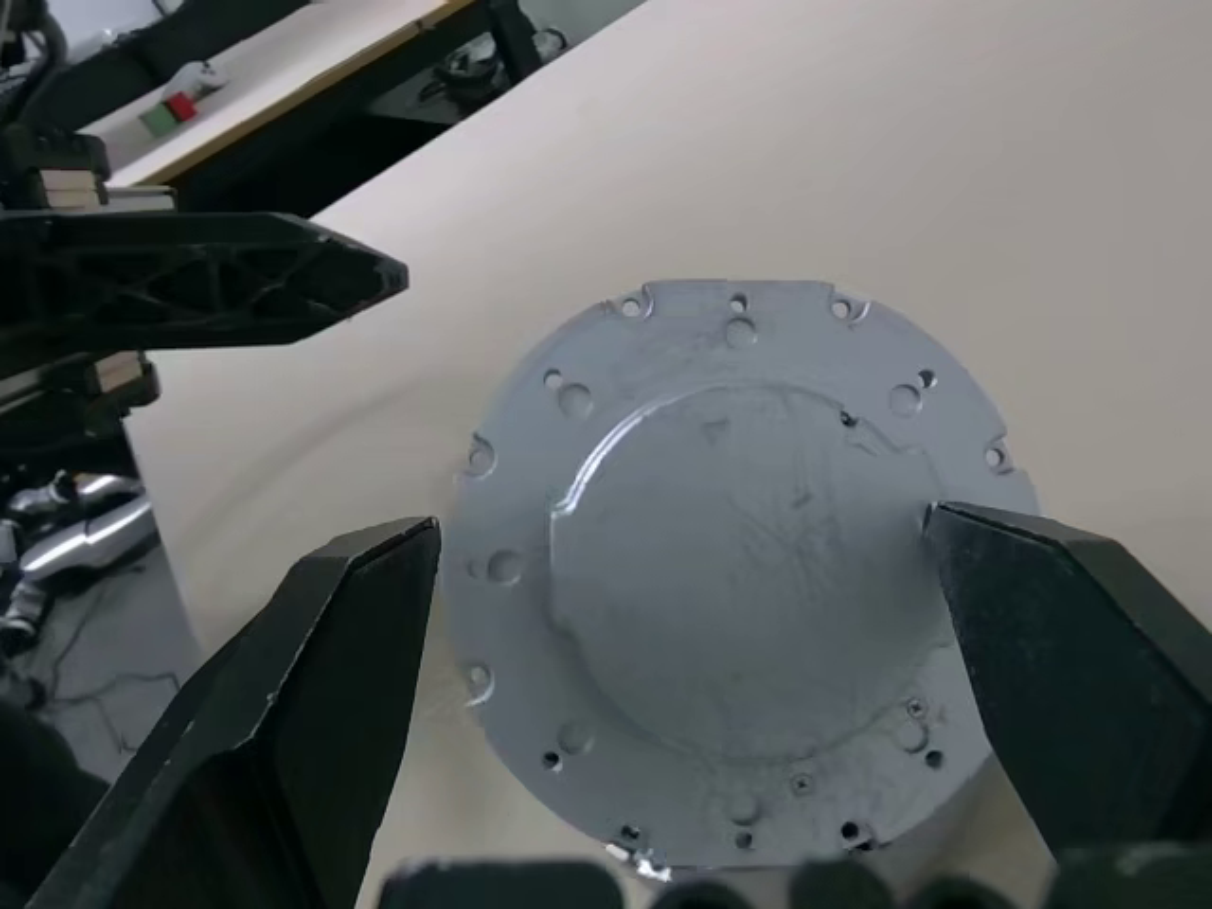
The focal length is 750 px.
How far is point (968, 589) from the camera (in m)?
0.088
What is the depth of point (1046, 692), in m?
0.075
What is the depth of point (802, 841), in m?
0.096
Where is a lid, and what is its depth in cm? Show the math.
Position in the image: (728, 569)
Edges: (740, 281), (740, 866)
Size in pixels = 866 - 281 = 585 px
Real size ≈ 7.7 cm
Distance from the camera = focal length × real size / size in pixels = 750 × 7.7 / 585 = 9.9 cm
